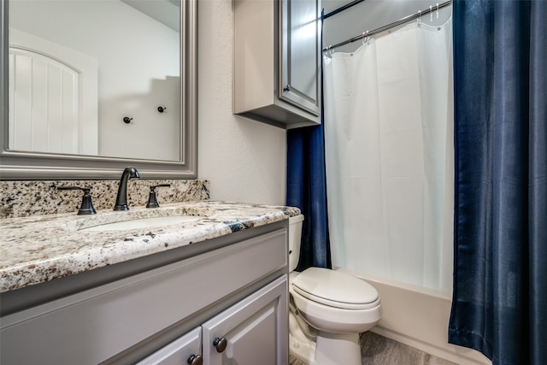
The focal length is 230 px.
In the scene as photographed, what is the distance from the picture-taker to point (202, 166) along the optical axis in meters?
1.09

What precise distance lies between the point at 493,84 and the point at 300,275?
1.25m

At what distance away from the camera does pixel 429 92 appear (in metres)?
1.26

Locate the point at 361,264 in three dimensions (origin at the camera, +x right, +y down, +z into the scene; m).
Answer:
(0.57, 0.53, 1.51)

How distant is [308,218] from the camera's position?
61.3 inches

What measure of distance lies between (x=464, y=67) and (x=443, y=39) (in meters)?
0.26

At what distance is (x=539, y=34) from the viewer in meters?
0.87

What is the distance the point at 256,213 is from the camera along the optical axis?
0.68m

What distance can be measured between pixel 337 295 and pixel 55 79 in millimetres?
1287

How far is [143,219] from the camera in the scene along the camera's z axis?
30.4 inches

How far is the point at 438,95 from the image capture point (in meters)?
1.24

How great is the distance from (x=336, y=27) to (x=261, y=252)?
1.72 m

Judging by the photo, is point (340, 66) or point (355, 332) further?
point (340, 66)

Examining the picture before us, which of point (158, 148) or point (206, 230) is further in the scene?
point (158, 148)

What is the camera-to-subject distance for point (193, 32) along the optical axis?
1021mm

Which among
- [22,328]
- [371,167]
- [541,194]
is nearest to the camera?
[22,328]

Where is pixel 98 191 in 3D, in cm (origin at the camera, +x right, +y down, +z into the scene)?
(-57, 3, 76)

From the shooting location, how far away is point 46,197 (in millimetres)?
665

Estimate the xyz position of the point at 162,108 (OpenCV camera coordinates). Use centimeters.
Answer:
(-46, -31, 98)

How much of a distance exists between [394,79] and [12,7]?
5.21ft

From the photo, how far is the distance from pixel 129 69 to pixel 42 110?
0.32m

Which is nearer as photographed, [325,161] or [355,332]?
[355,332]

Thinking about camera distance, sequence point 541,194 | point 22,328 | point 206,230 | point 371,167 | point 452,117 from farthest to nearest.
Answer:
point 371,167 → point 452,117 → point 541,194 → point 206,230 → point 22,328
